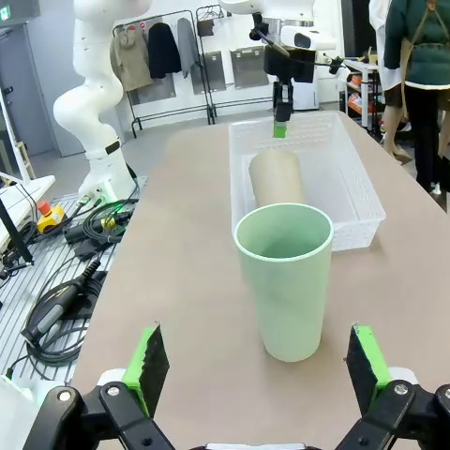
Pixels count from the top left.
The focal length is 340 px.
Destination is the white perforated plastic basket located at (339, 187). Moving the mint green cup there: closer to the camera or farther from the camera? farther
Quick check: is the mint green cup more than 2in wide? (yes/no) yes
In which horizontal direction must the white perforated plastic basket located at (339, 187) be translated to be centred in the frame? left
